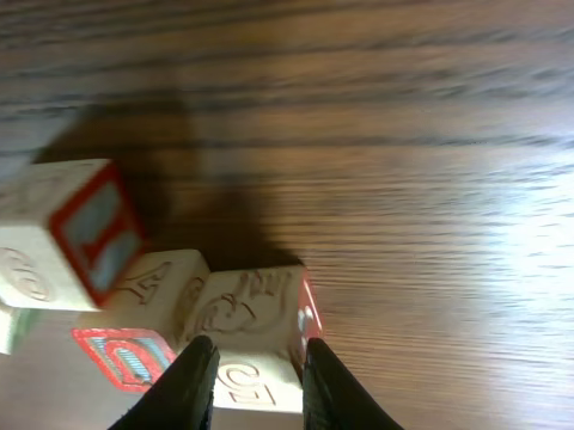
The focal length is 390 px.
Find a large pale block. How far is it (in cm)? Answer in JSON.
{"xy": [48, 239], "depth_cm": 8.6}
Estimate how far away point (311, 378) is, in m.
0.082
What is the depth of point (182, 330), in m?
0.104
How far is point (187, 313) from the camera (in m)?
0.107
